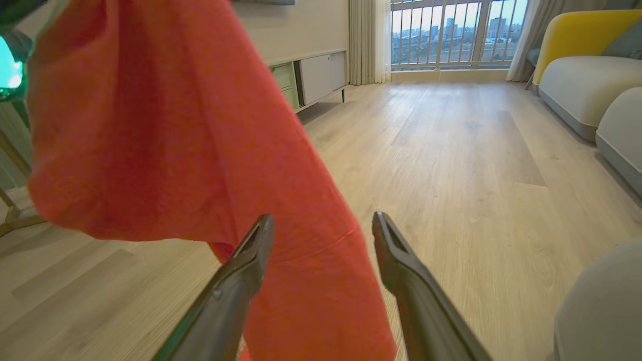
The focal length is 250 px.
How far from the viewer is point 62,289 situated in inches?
31.79

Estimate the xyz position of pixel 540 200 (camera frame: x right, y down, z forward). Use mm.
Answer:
(857, 78, 956)

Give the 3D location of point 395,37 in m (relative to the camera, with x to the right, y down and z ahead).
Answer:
(1.045, -1.985, 3.452)

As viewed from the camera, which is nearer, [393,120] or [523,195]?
[523,195]

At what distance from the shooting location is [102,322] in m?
0.689

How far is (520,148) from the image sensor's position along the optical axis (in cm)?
136.8

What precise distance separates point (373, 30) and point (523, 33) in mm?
1725

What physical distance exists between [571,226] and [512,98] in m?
1.988

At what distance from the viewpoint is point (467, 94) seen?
2.549 metres

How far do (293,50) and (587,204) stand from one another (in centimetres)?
228.5

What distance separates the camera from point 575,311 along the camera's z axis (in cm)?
39.5

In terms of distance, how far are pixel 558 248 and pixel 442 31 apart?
3.409 meters

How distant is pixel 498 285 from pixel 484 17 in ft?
11.967

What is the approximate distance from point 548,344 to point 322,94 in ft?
6.867

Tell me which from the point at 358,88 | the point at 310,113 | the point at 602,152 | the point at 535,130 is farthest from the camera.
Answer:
the point at 358,88

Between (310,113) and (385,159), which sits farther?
(310,113)

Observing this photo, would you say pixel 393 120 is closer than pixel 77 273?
No

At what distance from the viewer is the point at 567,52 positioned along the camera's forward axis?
79.94 inches

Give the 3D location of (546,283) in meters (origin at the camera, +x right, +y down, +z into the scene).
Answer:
(0.606, 0.274, 0.653)

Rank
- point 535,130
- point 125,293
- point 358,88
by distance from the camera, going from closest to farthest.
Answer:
point 125,293 → point 535,130 → point 358,88

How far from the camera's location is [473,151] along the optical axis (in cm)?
139.6

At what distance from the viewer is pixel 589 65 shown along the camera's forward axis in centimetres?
147.2

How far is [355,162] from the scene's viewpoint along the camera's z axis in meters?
1.409
